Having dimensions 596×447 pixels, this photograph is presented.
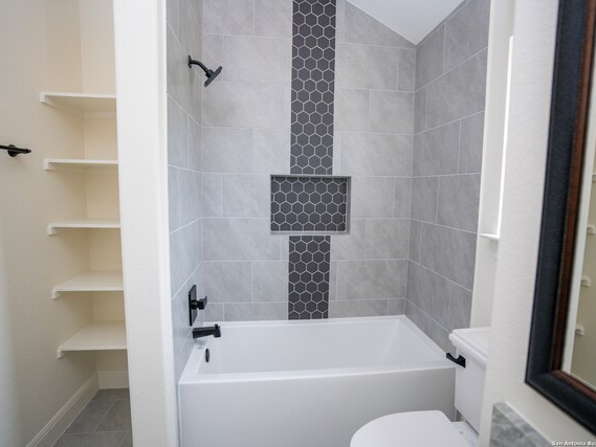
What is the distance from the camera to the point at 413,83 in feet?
7.23

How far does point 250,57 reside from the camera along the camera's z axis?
209cm

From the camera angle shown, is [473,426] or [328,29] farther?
[328,29]

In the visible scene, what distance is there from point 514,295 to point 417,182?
1.66 metres

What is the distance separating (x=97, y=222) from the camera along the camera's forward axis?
1958mm

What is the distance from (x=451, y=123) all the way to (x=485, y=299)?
996 mm

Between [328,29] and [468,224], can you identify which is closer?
[468,224]

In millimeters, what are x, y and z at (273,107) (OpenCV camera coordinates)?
(-164, -806, 2139)

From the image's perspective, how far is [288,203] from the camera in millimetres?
2337

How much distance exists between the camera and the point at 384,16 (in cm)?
207

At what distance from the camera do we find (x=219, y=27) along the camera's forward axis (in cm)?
205

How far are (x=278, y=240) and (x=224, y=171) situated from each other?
2.00 feet

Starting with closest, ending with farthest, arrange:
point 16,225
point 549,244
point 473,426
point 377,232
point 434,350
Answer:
1. point 549,244
2. point 473,426
3. point 16,225
4. point 434,350
5. point 377,232

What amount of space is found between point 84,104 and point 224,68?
0.89 metres

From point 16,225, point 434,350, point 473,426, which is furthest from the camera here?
point 434,350

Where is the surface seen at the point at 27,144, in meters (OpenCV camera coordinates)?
(-1.39, -0.40, 1.63)

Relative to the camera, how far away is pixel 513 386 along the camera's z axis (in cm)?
63

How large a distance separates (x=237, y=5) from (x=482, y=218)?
2003 mm

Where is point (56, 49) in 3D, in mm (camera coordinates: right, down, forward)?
(-1420, -1023, 1854)

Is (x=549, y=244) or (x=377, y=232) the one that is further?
(x=377, y=232)

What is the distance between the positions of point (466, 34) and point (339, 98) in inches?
32.7

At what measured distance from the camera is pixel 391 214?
2.27 m

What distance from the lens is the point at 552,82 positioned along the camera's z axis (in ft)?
1.74
